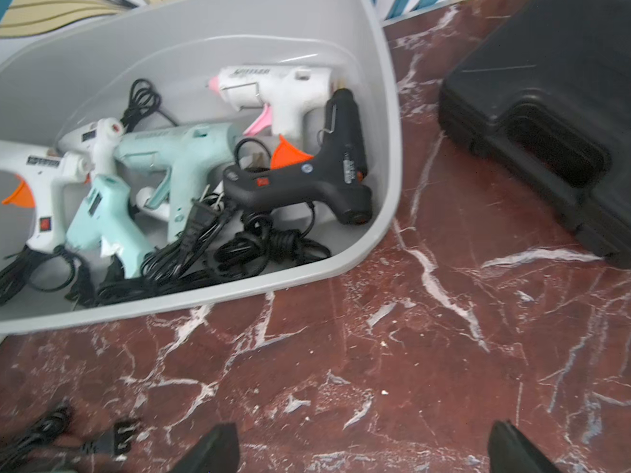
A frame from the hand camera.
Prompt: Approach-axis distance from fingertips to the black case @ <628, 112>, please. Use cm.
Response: About 22.7 centimetres.

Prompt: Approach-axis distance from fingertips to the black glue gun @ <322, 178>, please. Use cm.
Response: About 24.8 centimetres.

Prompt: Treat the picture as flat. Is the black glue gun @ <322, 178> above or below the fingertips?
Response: Above.

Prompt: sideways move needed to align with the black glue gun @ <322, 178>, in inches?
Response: Left by 1.6 inches.

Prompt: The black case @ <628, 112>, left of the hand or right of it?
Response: Right.

